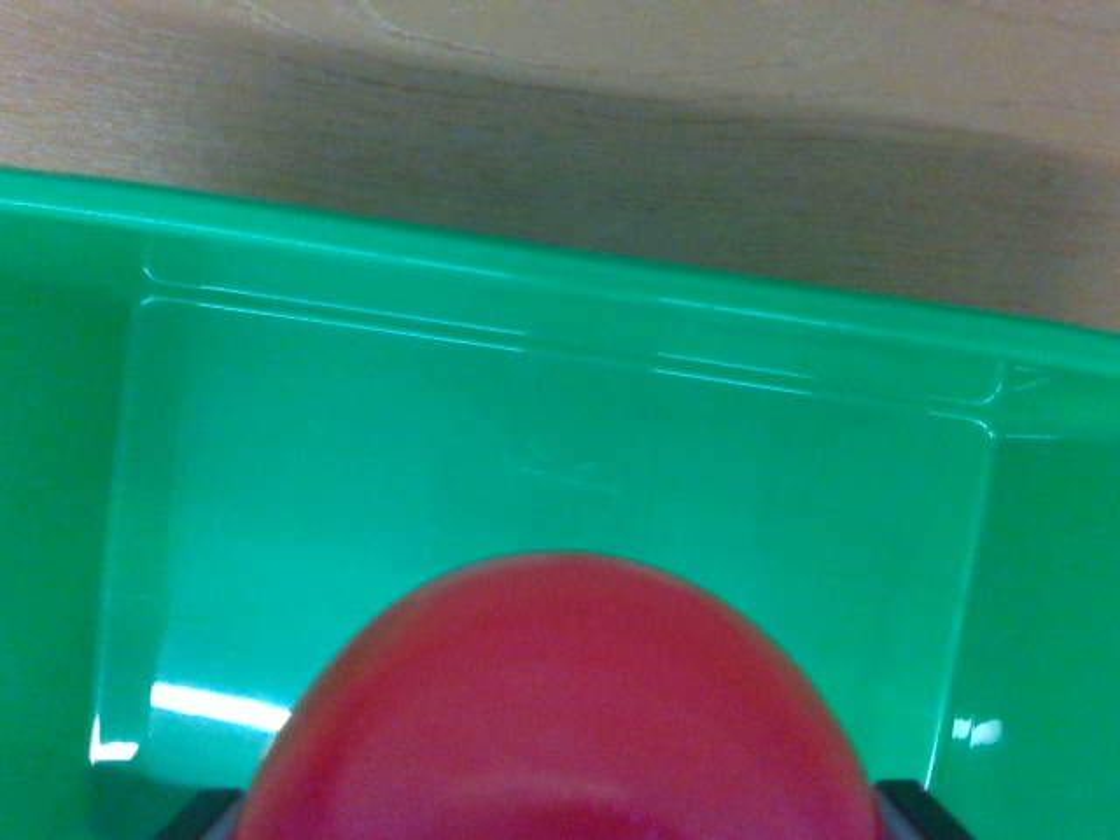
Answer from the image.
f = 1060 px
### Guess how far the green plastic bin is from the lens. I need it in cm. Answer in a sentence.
Along the camera's viewing axis, the green plastic bin is 42.7 centimetres out.

